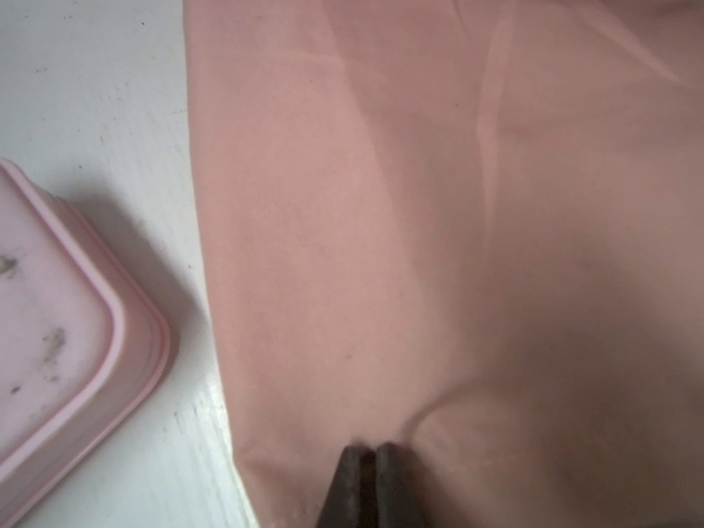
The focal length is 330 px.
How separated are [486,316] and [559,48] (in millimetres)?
102

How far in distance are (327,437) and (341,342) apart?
0.084 feet

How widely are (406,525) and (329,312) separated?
0.058 metres

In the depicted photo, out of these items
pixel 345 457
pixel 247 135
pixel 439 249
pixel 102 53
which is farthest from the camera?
pixel 102 53

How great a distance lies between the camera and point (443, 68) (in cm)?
12.5

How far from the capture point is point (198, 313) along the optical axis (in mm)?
117

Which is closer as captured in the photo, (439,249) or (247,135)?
(439,249)

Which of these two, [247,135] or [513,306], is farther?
[247,135]

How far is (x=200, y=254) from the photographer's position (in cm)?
12.3

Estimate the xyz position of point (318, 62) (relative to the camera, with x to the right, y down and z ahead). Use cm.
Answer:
(-1.3, -7.4, 13.4)

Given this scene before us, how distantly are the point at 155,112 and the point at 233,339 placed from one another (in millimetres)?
100

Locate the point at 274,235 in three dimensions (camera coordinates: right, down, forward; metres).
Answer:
(-0.026, -0.009, 0.116)

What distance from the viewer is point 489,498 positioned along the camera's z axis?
86 mm

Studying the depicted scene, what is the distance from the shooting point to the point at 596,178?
0.108m

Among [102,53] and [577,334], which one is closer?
[577,334]

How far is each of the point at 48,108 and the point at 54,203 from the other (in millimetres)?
65

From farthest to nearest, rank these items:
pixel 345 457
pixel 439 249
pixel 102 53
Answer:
pixel 102 53, pixel 439 249, pixel 345 457

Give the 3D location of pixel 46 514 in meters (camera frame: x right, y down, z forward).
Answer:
(-0.090, 0.070, 0.102)

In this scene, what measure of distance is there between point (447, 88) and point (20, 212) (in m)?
0.141

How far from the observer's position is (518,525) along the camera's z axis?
84mm

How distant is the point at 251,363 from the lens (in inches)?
4.18

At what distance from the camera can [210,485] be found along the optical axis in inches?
3.97

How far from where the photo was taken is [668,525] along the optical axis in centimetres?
8.0
